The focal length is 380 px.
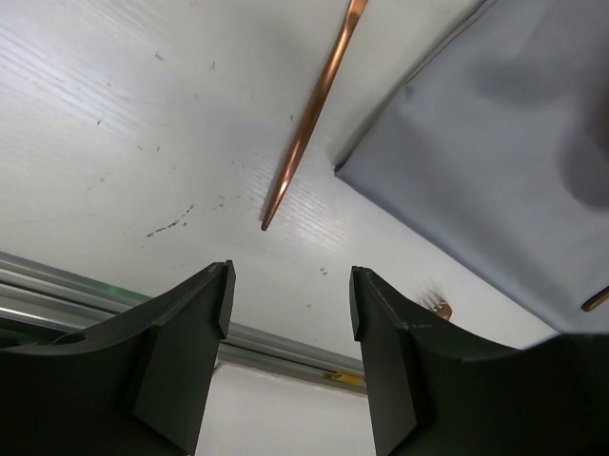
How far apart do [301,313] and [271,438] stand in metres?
0.22

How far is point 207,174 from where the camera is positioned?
229 millimetres

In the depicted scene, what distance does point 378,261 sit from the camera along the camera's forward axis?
0.31 metres

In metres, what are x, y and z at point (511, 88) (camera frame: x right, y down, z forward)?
(0.129, -0.089, 0.231)

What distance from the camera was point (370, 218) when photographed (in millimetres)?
277

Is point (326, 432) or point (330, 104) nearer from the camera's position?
point (330, 104)

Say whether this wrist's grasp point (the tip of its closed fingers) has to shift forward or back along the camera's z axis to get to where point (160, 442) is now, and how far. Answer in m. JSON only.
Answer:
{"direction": "back", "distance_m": 0.064}

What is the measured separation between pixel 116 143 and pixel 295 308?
0.620ft

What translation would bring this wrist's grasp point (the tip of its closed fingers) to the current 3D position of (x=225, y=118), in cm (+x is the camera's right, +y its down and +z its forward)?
(-3.9, -8.0, 6.0)

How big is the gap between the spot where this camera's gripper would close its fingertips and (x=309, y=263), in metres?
0.14

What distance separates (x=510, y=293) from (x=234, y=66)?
1.062ft

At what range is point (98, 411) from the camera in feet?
0.20

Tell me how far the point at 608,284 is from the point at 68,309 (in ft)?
1.69

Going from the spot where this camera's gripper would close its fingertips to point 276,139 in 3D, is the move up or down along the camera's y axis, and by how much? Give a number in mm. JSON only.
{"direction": "up", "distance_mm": 72}

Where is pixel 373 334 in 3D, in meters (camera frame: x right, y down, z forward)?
(0.020, 0.030, 0.109)

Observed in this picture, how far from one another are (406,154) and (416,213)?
0.160 ft

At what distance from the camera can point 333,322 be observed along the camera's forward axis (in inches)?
13.55

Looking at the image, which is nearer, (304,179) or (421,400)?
(421,400)

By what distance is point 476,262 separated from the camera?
1.048 feet

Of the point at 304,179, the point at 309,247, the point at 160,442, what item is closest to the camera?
the point at 160,442

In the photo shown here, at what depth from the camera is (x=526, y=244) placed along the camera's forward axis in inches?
12.73

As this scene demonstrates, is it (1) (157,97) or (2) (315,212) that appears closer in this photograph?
(1) (157,97)

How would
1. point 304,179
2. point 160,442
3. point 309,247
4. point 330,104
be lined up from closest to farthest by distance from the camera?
point 160,442 < point 330,104 < point 304,179 < point 309,247

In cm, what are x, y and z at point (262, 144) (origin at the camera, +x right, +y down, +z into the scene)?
(-2.5, -5.2, 22.4)

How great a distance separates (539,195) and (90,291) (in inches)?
13.61

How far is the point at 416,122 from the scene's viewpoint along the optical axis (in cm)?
22.6

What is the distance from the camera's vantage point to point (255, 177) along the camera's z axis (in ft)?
0.78
